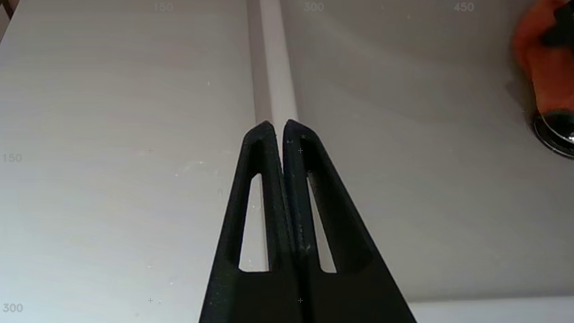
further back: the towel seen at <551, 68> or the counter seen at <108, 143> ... towel
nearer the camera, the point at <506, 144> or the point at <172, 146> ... point at <172, 146>
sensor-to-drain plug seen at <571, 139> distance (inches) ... 16
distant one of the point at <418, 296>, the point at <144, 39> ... point at <144, 39>
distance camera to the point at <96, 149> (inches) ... 12
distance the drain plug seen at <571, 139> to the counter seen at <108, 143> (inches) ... 15
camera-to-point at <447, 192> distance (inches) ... 15
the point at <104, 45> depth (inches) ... 15
